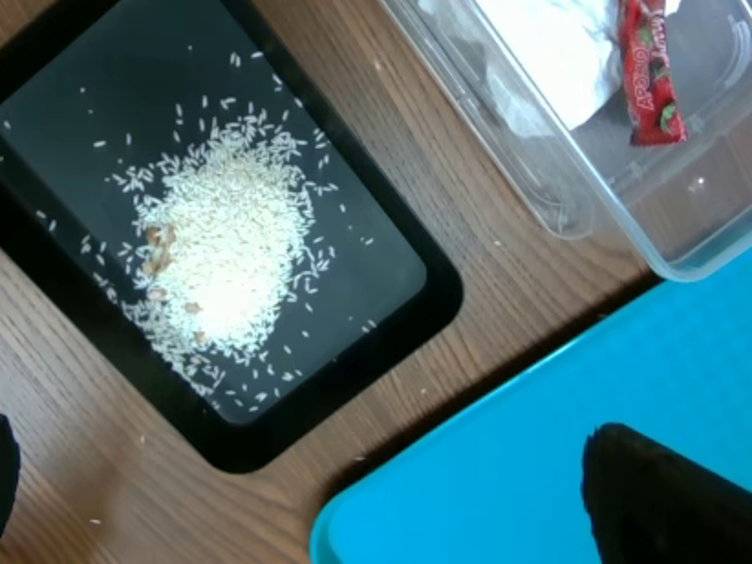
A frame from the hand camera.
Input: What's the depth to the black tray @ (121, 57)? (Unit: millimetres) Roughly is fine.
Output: Approx. 342 mm
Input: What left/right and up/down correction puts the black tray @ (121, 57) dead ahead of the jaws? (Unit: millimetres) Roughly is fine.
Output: Left: 106 mm, up: 15 mm
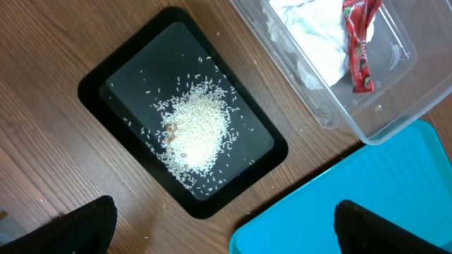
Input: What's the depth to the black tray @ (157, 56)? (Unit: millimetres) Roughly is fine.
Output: Approx. 341 mm
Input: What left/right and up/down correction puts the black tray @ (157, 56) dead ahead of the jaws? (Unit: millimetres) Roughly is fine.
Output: Left: 104 mm, up: 18 mm
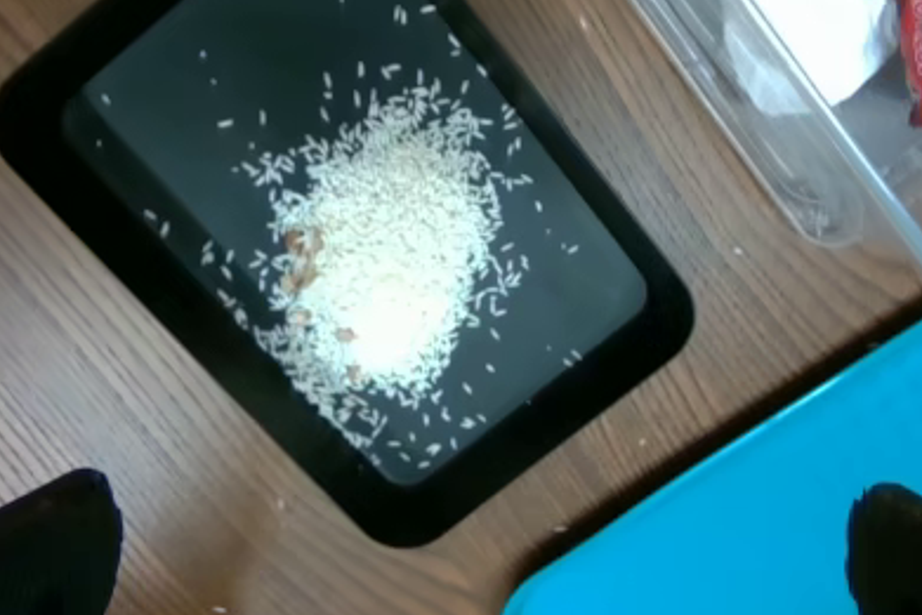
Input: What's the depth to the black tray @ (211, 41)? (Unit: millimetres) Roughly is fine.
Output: Approx. 343 mm
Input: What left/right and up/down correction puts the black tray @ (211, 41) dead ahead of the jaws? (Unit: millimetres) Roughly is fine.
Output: Left: 126 mm, up: 3 mm
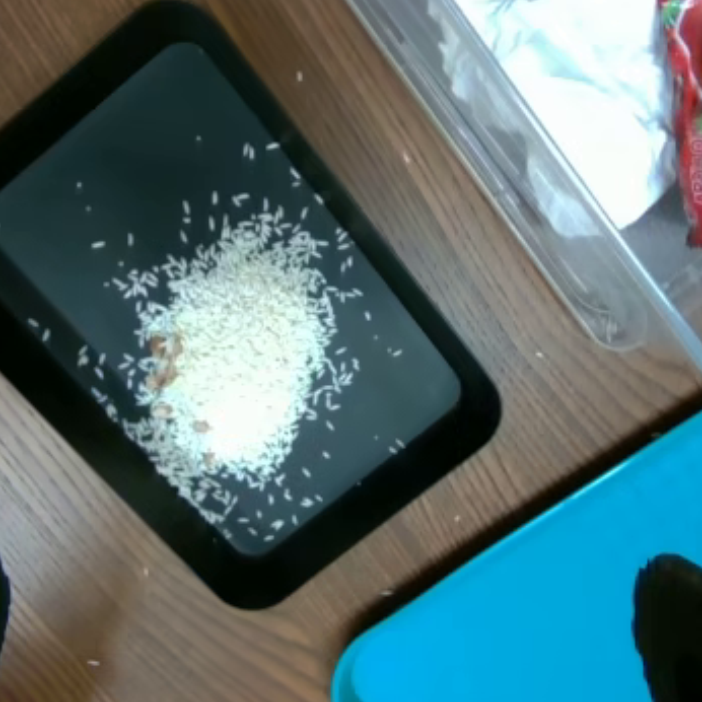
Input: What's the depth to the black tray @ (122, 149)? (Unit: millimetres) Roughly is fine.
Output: Approx. 342 mm
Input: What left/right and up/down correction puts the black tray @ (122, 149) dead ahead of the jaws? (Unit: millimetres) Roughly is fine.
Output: Left: 106 mm, up: 15 mm
